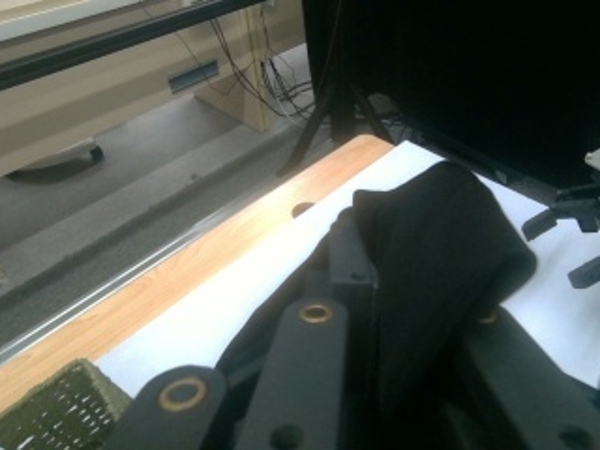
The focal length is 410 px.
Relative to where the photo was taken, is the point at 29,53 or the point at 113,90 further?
the point at 113,90

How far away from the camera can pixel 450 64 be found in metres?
1.357

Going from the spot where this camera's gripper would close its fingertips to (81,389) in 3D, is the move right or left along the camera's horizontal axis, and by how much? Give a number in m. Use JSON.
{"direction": "left", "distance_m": 0.220}

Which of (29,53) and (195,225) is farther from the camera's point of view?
(195,225)

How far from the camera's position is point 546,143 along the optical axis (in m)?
1.224

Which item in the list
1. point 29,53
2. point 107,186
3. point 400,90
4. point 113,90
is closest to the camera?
point 29,53

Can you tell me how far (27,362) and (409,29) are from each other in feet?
4.749

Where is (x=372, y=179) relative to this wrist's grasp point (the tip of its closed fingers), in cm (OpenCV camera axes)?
(10.7, -8.6, 58.7)

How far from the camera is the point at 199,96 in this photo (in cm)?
220.4

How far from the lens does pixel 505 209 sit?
2.035ft

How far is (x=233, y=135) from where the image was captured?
6.350ft

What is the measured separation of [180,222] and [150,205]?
0.565 ft

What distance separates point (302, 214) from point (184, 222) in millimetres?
993

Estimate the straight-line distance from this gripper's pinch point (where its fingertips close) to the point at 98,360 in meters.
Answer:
0.492

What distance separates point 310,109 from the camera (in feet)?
6.601

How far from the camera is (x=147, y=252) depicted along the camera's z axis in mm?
1453

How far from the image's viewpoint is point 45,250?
4.897ft

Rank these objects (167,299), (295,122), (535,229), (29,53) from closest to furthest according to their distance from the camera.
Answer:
(535,229) < (167,299) < (29,53) < (295,122)

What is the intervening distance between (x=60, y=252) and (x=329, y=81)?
117.1 centimetres

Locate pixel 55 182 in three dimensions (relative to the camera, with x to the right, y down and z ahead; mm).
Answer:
(-1027, -178, 1780)

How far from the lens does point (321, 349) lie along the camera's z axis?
6.4 centimetres

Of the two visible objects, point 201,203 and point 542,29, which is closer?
point 542,29

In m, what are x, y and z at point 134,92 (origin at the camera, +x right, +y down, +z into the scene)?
(-0.570, -0.457, 1.441)

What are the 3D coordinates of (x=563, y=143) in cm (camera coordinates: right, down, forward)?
(80.7, -25.0, 117.9)

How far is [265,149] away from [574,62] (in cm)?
121.0

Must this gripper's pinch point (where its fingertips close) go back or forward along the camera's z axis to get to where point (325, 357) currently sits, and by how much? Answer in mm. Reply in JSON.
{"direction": "back", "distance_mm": 49}

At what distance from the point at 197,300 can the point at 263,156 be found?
1.319 meters
